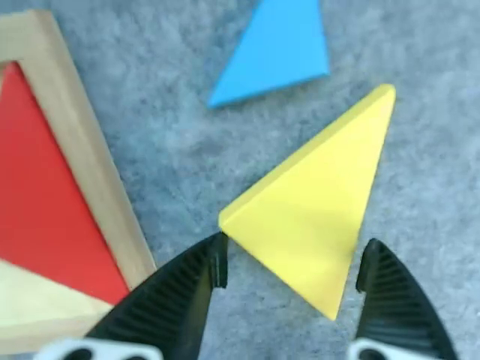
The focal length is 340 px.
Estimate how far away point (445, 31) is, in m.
0.094
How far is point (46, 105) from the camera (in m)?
0.092
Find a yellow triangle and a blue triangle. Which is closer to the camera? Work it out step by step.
Yellow triangle: pixel (315, 199), depth ~ 10.8 cm
Blue triangle: pixel (279, 49), depth ~ 8.6 cm
Compare the depths: 8.6 < 10.8
Answer: blue triangle
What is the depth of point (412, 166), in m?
0.115
